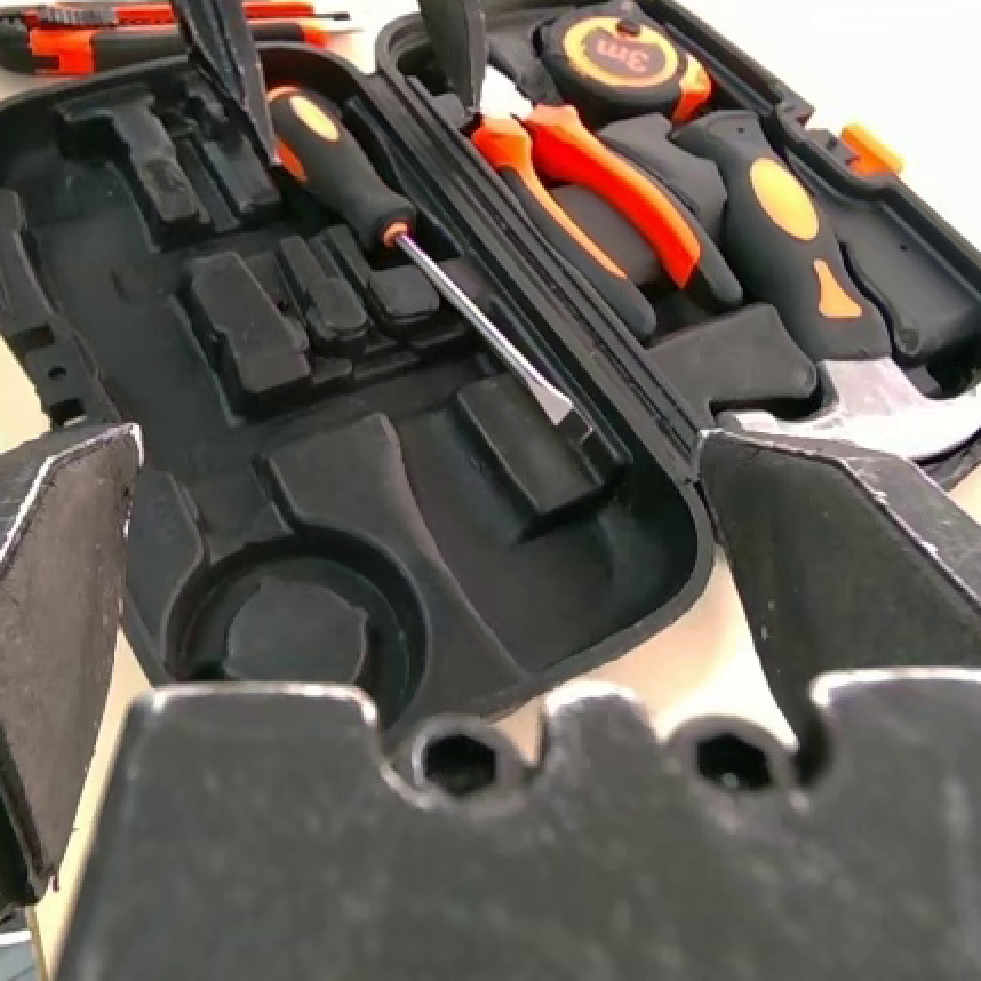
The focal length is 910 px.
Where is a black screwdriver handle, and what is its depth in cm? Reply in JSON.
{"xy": [785, 254], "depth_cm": 28.2}
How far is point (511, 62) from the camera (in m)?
0.339
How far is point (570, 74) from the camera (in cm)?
33.1
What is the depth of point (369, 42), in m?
0.380
